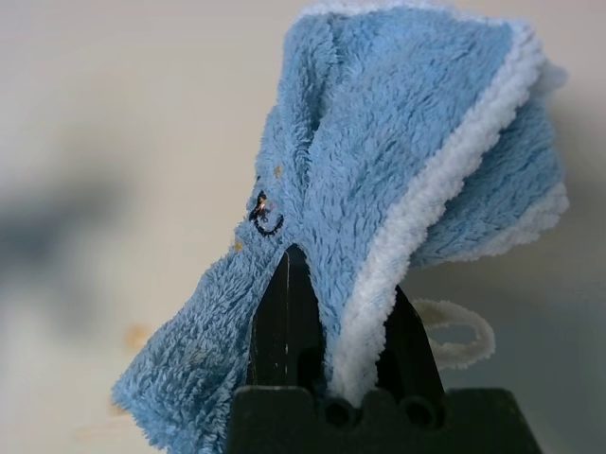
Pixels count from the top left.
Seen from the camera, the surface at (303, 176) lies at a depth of 11 cm.
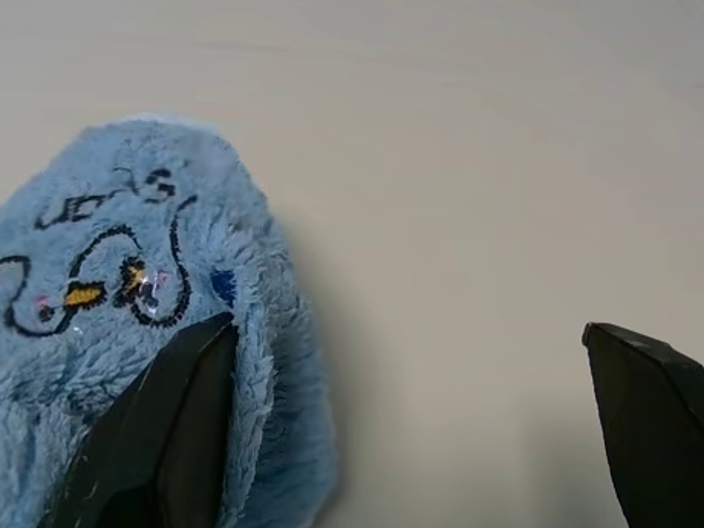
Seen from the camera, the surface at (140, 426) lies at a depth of 8 cm.
